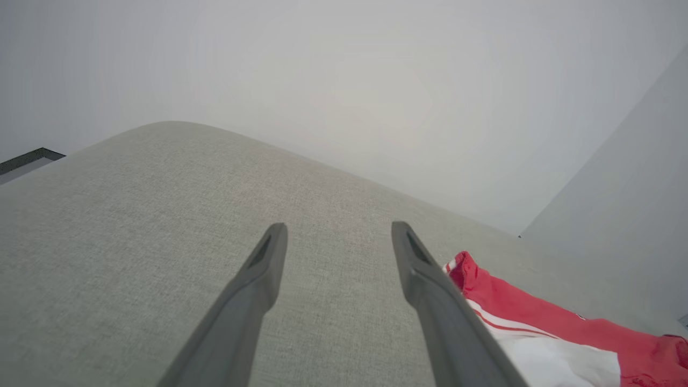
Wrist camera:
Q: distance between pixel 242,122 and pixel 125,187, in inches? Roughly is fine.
16 inches.
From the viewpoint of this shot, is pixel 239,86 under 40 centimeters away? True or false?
False.
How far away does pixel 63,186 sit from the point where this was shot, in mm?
250 millimeters.
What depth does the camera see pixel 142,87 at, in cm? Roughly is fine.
61 centimeters.
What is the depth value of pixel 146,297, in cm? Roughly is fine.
19 centimeters.
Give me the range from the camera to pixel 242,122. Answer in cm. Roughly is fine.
63 centimeters.
